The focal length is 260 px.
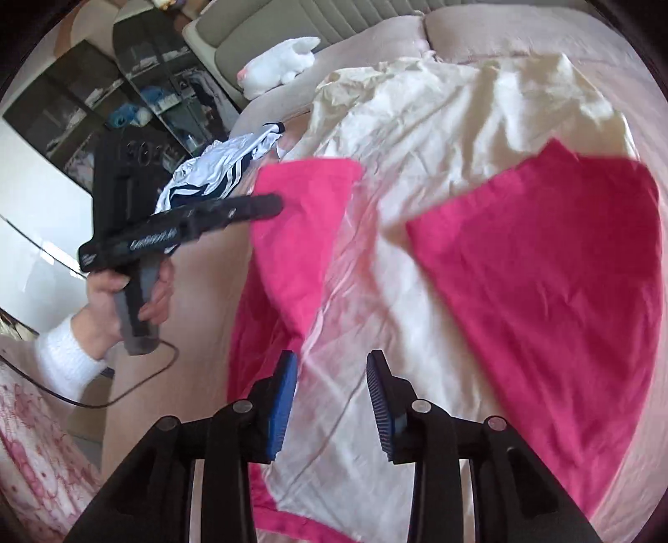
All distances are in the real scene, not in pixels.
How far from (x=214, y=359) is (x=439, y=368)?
225 mm

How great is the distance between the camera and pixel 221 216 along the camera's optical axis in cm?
15.7

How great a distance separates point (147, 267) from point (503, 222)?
0.832ft

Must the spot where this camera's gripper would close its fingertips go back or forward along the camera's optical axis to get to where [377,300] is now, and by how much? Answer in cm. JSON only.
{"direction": "forward", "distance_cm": 5.1}

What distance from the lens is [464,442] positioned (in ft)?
0.207

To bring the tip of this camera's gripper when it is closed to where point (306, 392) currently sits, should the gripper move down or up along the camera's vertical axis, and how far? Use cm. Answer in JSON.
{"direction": "down", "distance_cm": 3.7}

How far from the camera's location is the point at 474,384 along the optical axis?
0.120 metres

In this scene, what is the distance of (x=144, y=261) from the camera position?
0.464ft

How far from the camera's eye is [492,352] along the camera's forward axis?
0.122m

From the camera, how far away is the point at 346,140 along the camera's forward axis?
1.047ft

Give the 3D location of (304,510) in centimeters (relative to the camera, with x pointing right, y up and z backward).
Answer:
(-2.0, -15.0, -12.7)

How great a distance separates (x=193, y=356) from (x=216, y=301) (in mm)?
76

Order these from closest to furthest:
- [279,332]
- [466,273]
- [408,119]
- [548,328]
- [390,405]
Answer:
[390,405], [548,328], [466,273], [279,332], [408,119]

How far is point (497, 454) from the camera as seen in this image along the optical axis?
0.168 ft

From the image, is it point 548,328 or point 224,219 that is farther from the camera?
point 224,219

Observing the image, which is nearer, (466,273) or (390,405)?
(390,405)

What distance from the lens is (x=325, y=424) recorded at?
15.4 centimetres

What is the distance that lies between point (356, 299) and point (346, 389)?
0.066 meters

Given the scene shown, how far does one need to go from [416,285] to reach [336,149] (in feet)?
0.795

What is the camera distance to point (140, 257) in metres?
0.135

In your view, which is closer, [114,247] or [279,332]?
[114,247]

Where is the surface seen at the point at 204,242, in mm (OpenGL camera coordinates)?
(-236, 84, -423)

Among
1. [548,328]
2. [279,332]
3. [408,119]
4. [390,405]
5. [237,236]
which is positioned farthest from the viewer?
[237,236]

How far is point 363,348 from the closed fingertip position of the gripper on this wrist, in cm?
4.3

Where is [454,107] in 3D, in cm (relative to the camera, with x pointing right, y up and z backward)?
(15.1, 22.9, -24.0)

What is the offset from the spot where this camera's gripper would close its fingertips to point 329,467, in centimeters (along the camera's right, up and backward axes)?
(-0.4, -7.4, -0.5)

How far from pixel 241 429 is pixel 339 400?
101 mm
